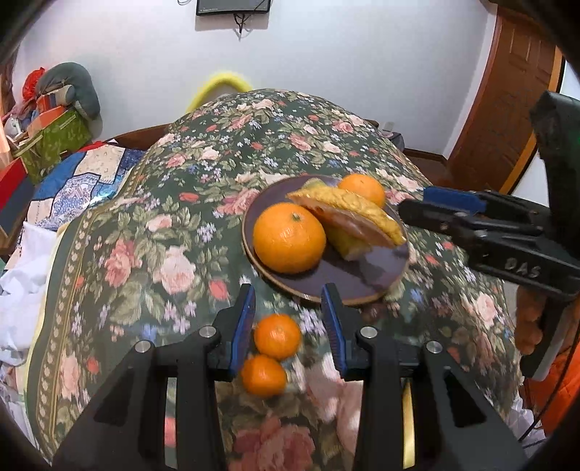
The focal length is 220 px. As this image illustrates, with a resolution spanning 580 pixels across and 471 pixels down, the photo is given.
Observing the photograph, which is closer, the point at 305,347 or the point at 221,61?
the point at 305,347

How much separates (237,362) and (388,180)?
1.299 feet

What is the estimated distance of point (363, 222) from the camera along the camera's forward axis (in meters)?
0.173

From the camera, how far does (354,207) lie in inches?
6.80

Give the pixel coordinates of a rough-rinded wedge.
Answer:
[348,208]

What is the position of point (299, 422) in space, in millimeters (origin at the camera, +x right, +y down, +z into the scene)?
(7, 139, 120)

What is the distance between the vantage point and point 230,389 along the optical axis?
0.134 meters

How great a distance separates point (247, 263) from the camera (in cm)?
21.4

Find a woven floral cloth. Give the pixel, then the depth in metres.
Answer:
[174, 232], 0.218 metres

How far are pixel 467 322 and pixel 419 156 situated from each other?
83.90 inches

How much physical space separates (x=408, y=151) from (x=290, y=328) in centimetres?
213.1

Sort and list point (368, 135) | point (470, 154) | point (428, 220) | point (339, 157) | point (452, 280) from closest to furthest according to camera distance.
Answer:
point (428, 220)
point (452, 280)
point (339, 157)
point (368, 135)
point (470, 154)

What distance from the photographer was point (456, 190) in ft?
0.486

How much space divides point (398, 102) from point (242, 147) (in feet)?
5.302

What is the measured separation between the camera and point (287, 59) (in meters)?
1.044

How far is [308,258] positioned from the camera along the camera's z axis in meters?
0.188

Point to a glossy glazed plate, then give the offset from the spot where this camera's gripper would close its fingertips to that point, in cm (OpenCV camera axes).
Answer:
(366, 268), offset (8.2, 0.3, 9.9)

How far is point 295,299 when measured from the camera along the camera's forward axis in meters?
0.201

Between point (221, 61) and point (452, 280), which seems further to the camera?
point (221, 61)

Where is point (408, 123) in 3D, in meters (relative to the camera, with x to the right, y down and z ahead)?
(1.005, -0.939, 1.543)
